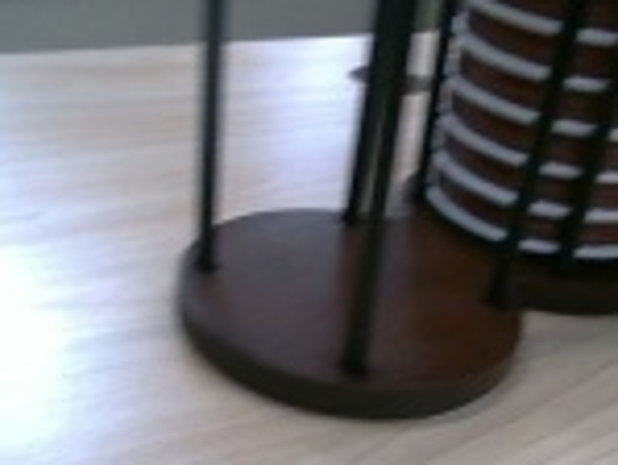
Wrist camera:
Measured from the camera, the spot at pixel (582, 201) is 11.5 in away.
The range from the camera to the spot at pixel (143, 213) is 13.2 in.
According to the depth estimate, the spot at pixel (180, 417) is 9.1 in from the camera.
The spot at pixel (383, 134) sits 8.3 in from the camera.
